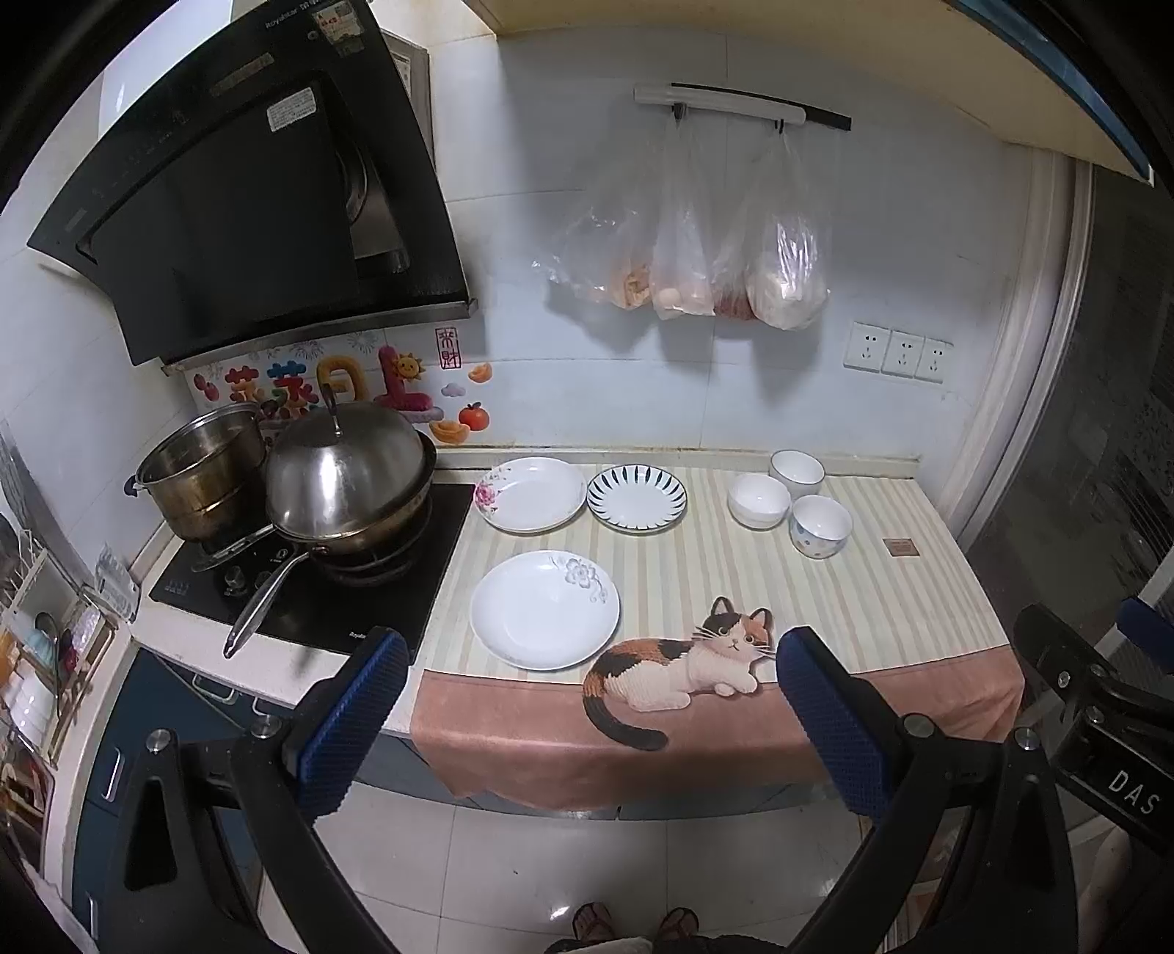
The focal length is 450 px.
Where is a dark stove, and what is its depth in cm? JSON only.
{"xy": [315, 610], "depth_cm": 62.9}
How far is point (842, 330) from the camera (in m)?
0.698
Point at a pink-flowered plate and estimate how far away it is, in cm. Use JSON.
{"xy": [527, 494], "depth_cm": 86.1}
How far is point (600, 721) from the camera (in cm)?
51.4
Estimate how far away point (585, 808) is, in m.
0.573
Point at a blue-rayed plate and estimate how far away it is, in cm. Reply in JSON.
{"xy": [633, 498], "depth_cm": 84.5}
